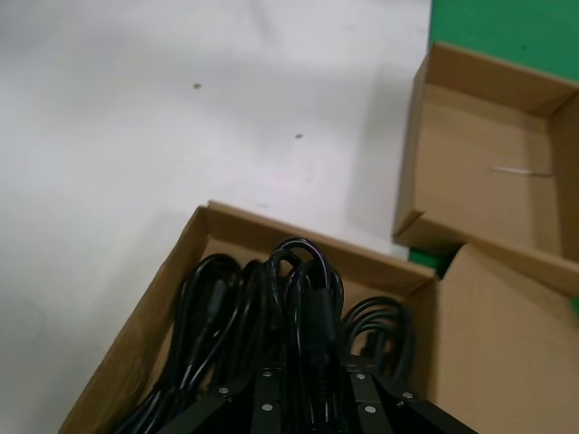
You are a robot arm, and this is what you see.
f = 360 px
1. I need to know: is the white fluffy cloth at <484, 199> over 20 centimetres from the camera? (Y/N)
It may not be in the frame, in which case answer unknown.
unknown
